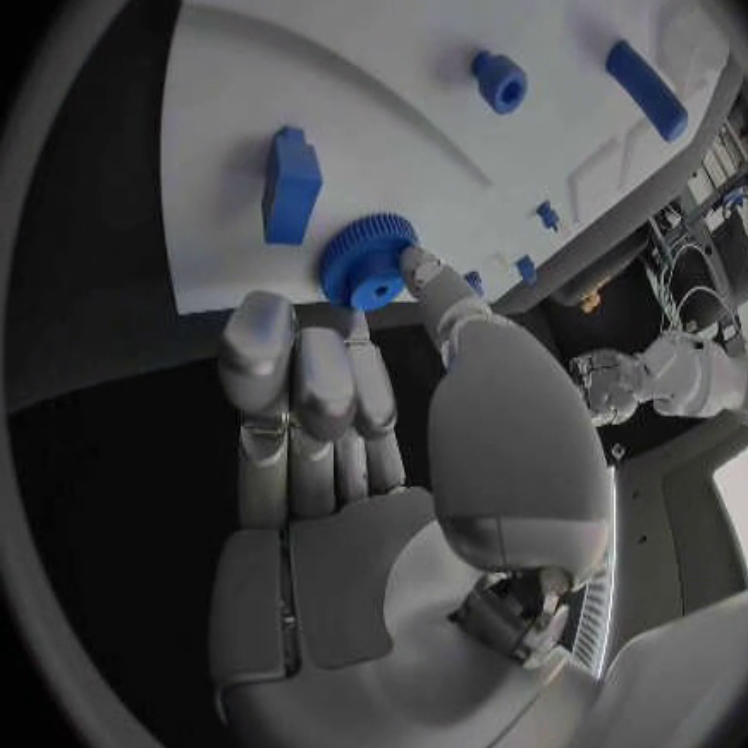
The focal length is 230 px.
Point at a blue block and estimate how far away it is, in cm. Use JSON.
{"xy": [289, 186], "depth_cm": 4.9}
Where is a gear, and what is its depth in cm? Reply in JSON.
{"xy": [363, 262], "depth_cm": 12.0}
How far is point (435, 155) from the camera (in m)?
0.09
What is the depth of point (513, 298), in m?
0.43
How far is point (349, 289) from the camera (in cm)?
13.0
